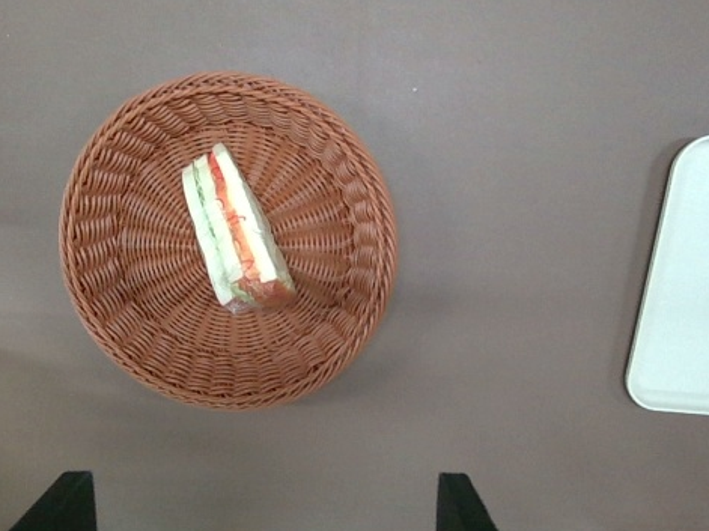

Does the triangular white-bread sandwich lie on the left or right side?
left
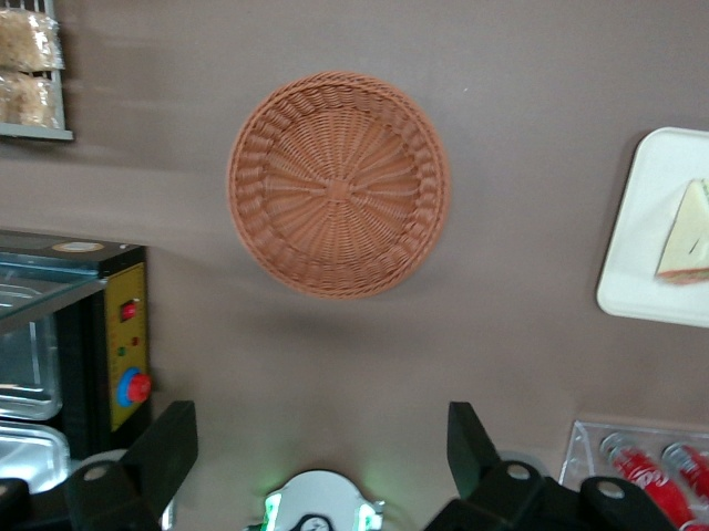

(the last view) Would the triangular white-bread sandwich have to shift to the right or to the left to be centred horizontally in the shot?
left
